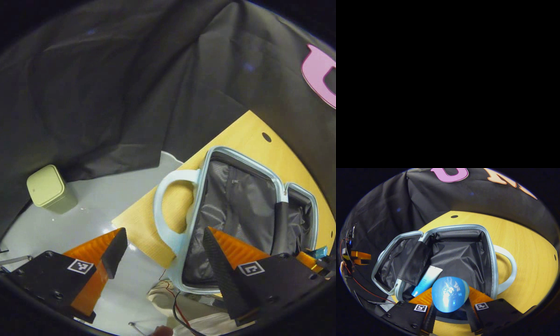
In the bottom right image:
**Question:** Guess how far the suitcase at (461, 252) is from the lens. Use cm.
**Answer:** 25.6

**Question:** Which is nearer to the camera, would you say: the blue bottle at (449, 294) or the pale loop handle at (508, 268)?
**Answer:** blue bottle

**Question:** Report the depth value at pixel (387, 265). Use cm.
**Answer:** 23.7

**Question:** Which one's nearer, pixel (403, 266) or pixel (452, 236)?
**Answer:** pixel (403, 266)

